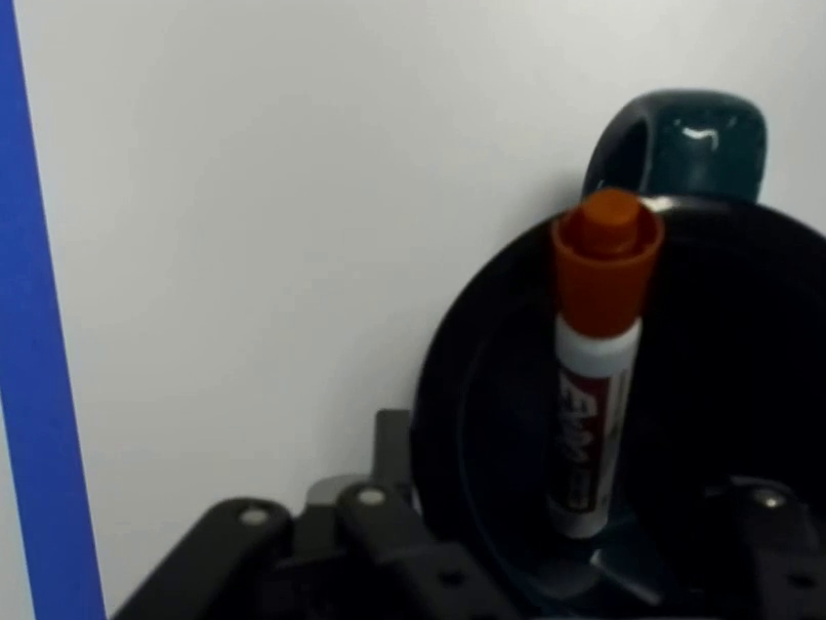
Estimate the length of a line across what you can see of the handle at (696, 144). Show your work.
Real span ≈ 4.2 cm
Endpoints: (598, 140), (766, 148)
Apparent span = √((766 - 598)² + (148 - 140)²) = 168 px
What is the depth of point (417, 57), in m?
0.237
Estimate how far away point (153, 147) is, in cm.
24.1
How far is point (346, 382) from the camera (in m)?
0.243
